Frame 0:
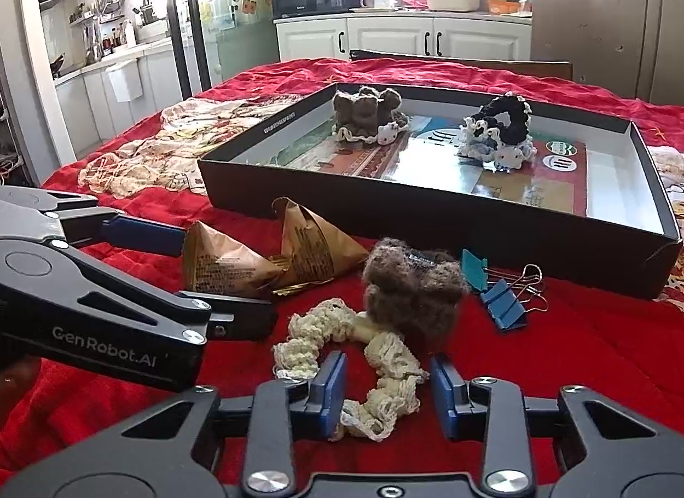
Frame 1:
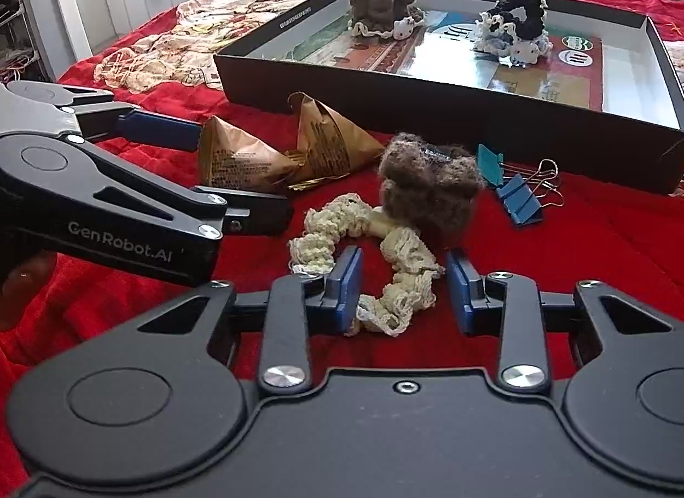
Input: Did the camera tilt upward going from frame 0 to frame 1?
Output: no
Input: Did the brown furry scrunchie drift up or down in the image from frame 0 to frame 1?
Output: up
